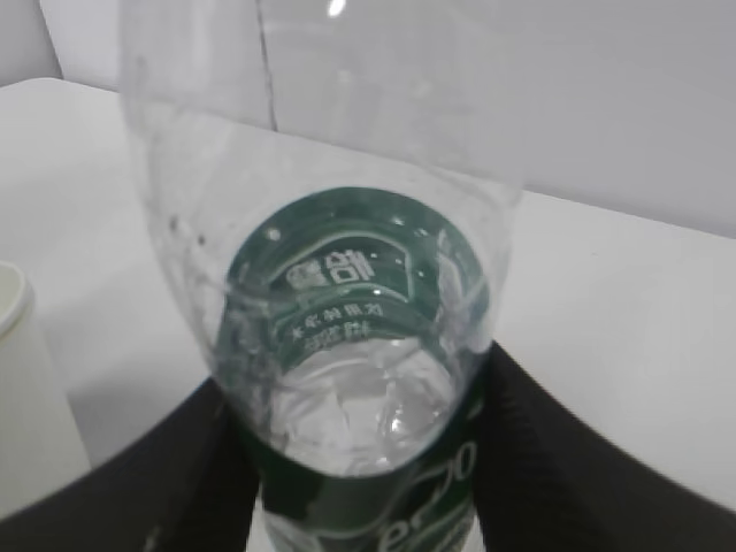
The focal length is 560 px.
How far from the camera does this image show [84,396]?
0.851ft

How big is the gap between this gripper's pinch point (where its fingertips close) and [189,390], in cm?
16.3

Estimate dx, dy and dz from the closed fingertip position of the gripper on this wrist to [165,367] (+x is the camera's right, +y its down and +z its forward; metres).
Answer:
(-0.097, 0.028, 0.150)

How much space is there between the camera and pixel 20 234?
15.63 inches

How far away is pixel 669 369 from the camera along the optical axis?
24.5 centimetres

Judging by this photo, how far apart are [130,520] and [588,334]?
243 millimetres

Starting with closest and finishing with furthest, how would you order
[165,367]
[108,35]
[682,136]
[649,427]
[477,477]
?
[477,477] < [649,427] < [165,367] < [682,136] < [108,35]

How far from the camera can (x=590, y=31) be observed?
0.332 m

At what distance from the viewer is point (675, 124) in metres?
0.327

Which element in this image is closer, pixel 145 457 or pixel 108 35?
pixel 145 457

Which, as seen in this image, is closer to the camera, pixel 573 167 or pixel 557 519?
pixel 557 519

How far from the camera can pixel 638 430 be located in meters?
0.220

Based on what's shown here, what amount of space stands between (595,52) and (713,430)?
22.1cm

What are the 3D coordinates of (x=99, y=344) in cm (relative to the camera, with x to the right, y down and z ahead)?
(-13.8, 4.5, 28.9)

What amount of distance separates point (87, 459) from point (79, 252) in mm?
185

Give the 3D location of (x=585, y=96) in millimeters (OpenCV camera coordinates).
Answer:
(133, -98, 350)

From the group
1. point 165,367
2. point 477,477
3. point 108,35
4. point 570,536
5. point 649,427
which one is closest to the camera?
point 570,536

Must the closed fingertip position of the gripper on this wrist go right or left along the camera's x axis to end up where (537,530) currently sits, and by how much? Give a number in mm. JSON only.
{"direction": "right", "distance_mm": 24}

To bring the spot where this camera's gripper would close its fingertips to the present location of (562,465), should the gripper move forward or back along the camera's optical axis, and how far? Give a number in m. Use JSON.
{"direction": "back", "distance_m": 0.047}

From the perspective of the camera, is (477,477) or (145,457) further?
(477,477)

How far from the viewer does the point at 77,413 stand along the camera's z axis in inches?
9.87

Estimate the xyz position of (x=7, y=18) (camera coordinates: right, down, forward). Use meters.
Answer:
(-0.445, -0.290, 0.694)

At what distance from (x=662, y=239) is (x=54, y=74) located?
0.764 m

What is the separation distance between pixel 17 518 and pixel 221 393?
0.113 feet

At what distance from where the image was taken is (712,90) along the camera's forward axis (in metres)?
0.308

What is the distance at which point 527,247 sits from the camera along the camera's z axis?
1.090 feet

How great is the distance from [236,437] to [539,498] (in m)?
0.048
